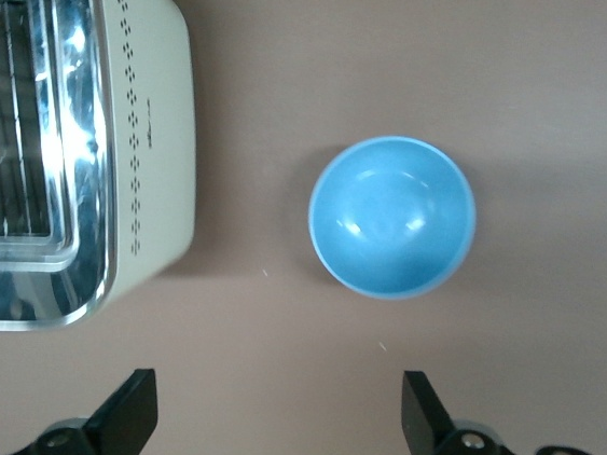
(1) How far into the scene is the blue bowl, counting from the camera? (in millimeters) Leave out the unit.
Solution: 385
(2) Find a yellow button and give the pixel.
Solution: yellow button not found
